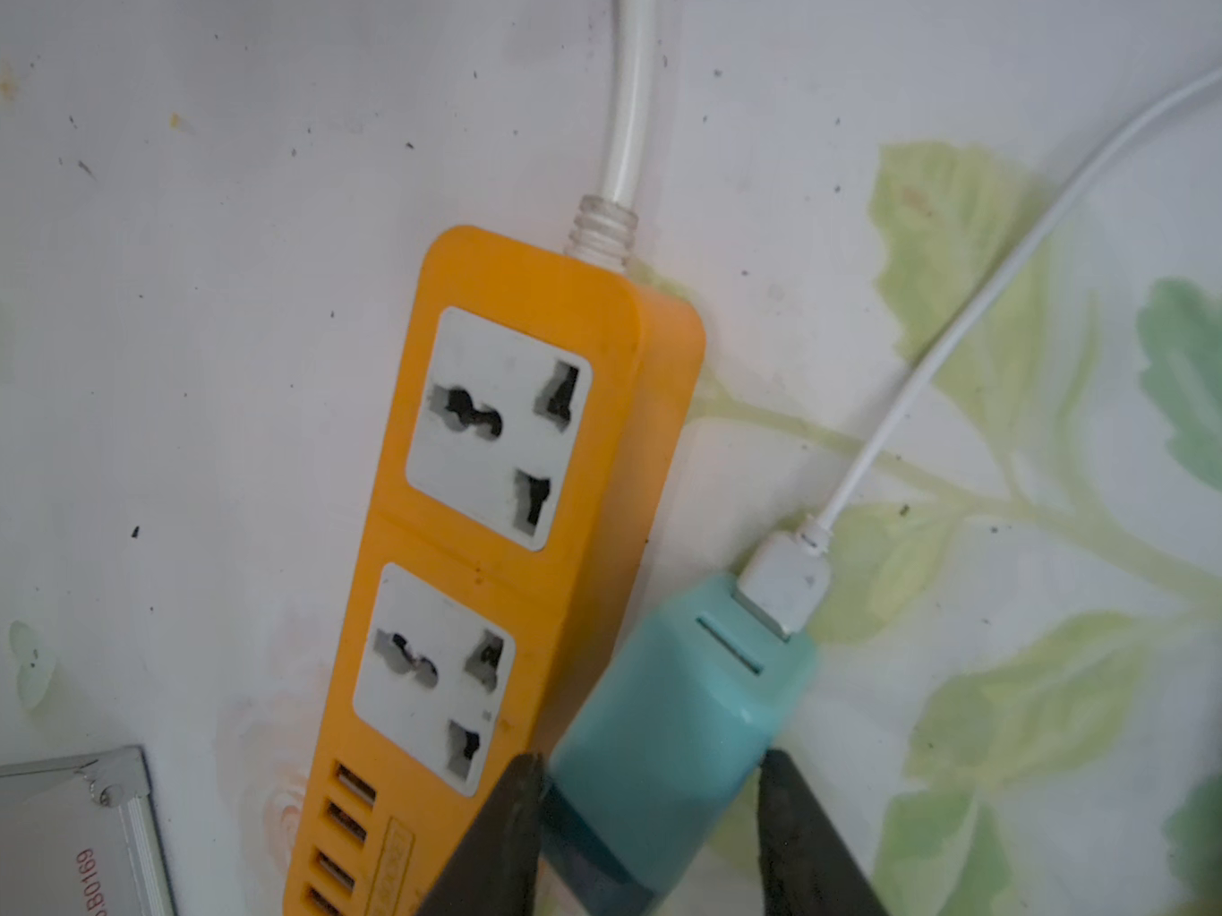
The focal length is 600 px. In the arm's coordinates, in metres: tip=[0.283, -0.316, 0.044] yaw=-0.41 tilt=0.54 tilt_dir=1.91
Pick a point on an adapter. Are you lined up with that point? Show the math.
Adapter: at (679, 730)
Spot straight below the gripper: (657, 791)
Error right in the picture ≈ 0.004 m
Error up in the picture ≈ 0.011 m
Picture right, in the arm's axes = (cos(yaw), sin(yaw)) = (cos(-0.41), sin(-0.41)) = (0.917, -0.399)
Picture up, in the arm's axes = (-sin(yaw), cos(yaw)) = (0.399, 0.917)
Move = error right × picture right + error up × picture up = 0.004 × (0.917, -0.399) + 0.011 × (0.399, 0.917) = (0.008, 0.008) m
Goal = tip + move = (0.283, -0.316) + (0.008, 0.008) = (0.291, -0.308) m
Length of the move = √(0.008² + 0.008²) = 0.011 m
Lined up (within 0.02 m)? 0.011 < 0.02, so yes
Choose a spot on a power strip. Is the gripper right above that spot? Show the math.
Power strip: at (520, 525)
Spot straight below the gripper: (657, 791)
Error right in the picture ≈ -0.031 m
Error up in the picture ≈ 0.036 m
Picture right, in the arm's axes = (cos(yaw), sin(yaw)) = (cos(-0.41), sin(-0.41)) = (0.917, -0.399)
Picture up, in the arm's axes = (-sin(yaw), cos(yaw)) = (0.399, 0.917)
Move = error right × picture right + error up × picture up = -0.031 × (0.917, -0.399) + 0.036 × (0.399, 0.917) = (-0.014, 0.045) m
Goal = tip + move = (0.283, -0.316) + (-0.014, 0.045) = (0.269, -0.271) m
Length of the move = √((-0.014)² + 0.045²) = 0.047 m
Lined up (within 0.02 m)? 0.047 ≥ 0.02, so no
